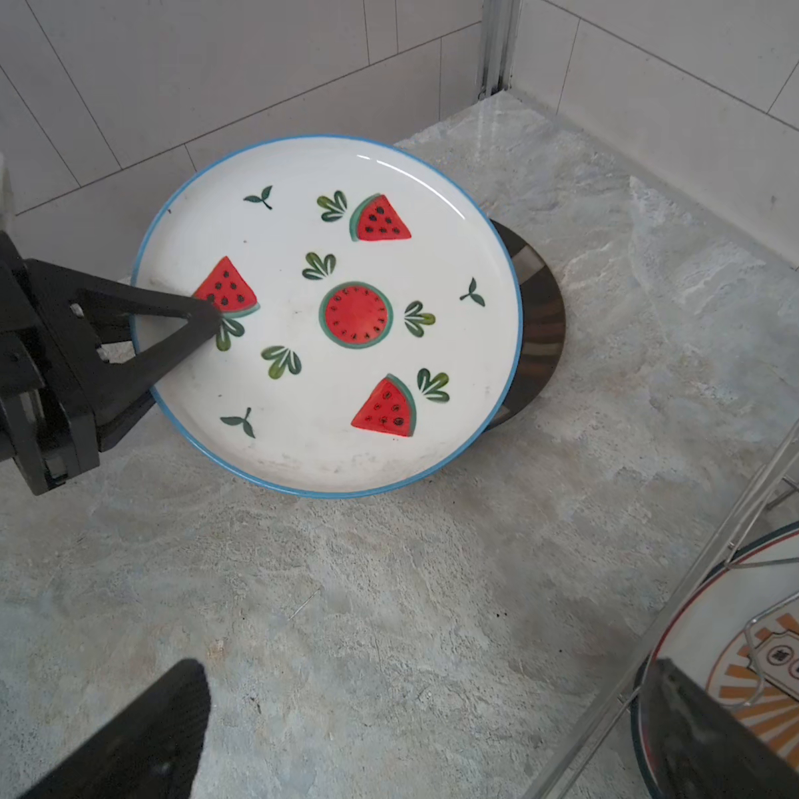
**Question:** the watermelon plate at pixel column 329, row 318 less than 40 cm from the end effector fingertips
Write 1 for yes and 0 for no.
**Answer:** 1

